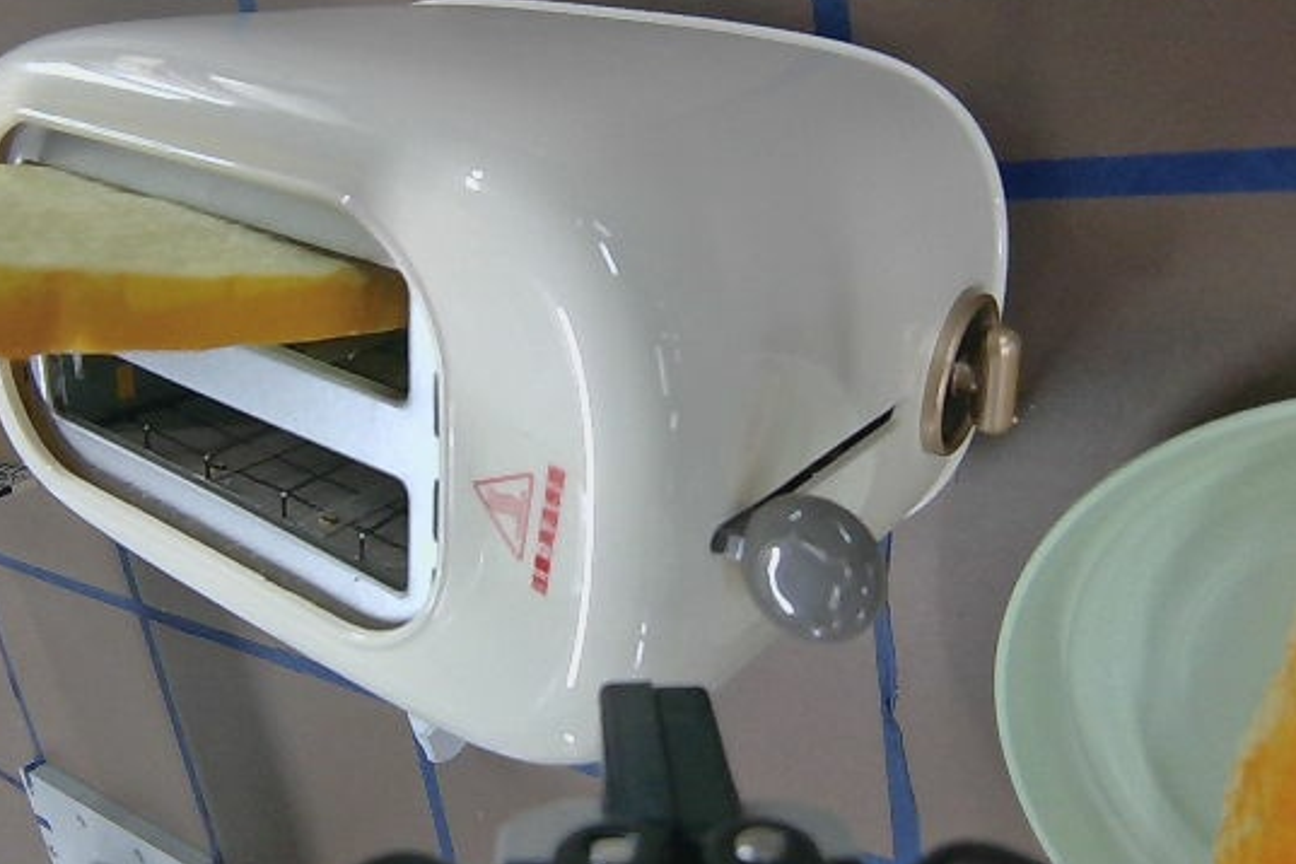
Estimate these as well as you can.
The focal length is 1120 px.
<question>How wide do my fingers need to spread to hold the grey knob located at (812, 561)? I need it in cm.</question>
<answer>About 2.2 centimetres</answer>
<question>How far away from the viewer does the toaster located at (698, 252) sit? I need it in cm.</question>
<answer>About 18.7 centimetres</answer>
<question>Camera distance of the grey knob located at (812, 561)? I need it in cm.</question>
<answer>About 17.4 centimetres</answer>
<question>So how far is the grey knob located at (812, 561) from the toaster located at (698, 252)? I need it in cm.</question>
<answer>About 5.3 centimetres</answer>
